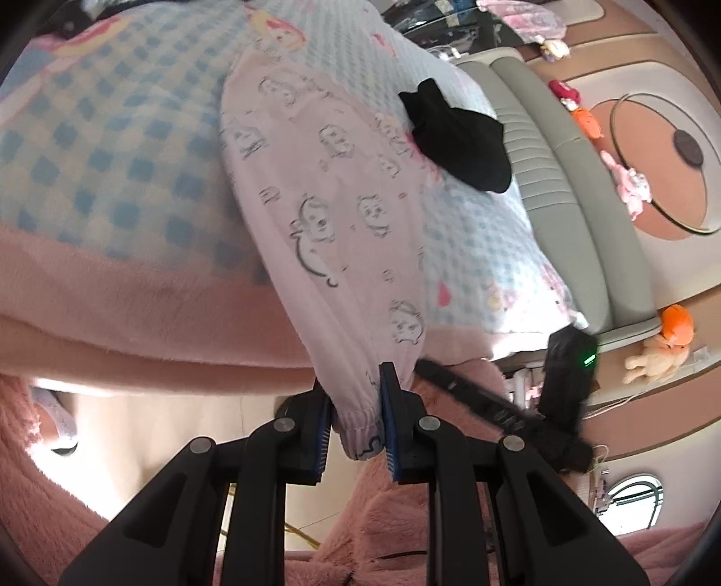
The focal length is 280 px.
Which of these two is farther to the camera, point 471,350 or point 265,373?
point 471,350

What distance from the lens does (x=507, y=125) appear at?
85.5 cm

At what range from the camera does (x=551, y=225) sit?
757 millimetres

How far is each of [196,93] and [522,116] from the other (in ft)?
4.22

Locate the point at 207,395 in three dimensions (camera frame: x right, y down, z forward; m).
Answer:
(-0.111, 0.072, 0.180)

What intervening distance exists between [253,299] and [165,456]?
542 mm

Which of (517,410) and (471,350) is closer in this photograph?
(517,410)

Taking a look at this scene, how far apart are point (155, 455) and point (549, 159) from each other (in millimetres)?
1514

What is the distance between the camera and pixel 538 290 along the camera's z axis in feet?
1.75

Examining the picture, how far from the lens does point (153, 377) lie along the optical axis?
13.8cm

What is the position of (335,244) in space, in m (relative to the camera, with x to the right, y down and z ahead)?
(-0.014, -0.041, 0.204)

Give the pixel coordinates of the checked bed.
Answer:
(113, 149)

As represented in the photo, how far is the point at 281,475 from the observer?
0.06 m

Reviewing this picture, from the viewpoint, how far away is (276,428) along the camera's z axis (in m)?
0.07

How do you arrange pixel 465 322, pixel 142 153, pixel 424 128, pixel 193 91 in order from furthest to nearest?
1. pixel 424 128
2. pixel 465 322
3. pixel 193 91
4. pixel 142 153

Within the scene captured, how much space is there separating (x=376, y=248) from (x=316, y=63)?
306mm

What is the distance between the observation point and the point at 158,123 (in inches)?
4.40

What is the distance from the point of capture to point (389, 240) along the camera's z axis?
0.26m
